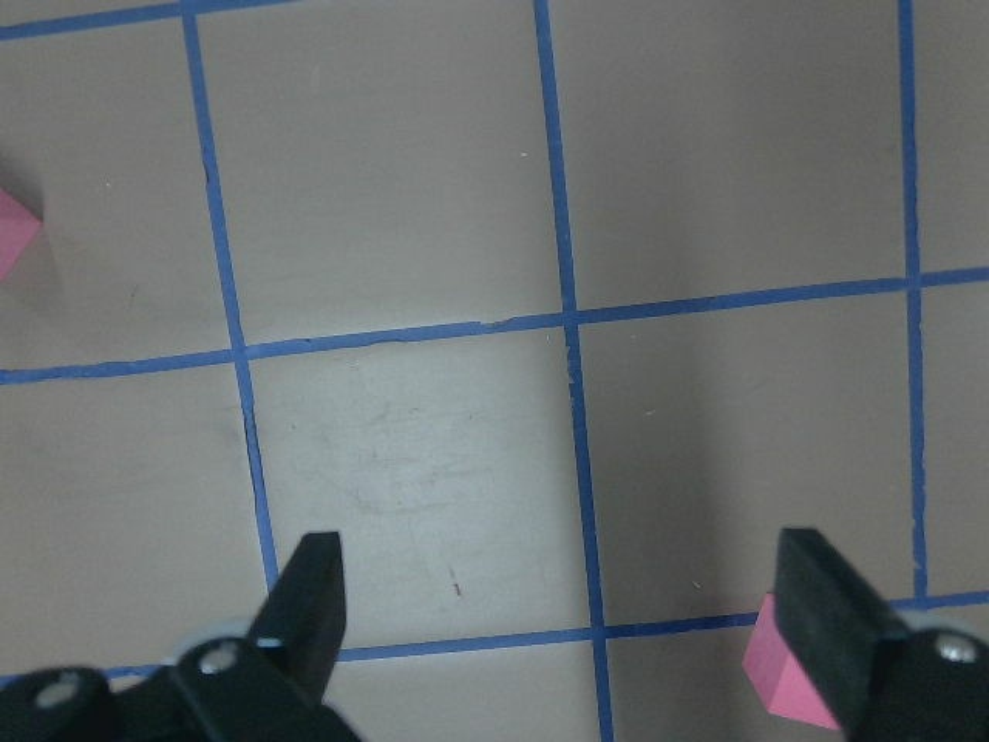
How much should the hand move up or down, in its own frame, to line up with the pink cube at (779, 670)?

down 9 inches

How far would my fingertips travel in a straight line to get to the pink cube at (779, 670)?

approximately 16 inches

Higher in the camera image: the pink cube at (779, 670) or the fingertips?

the fingertips

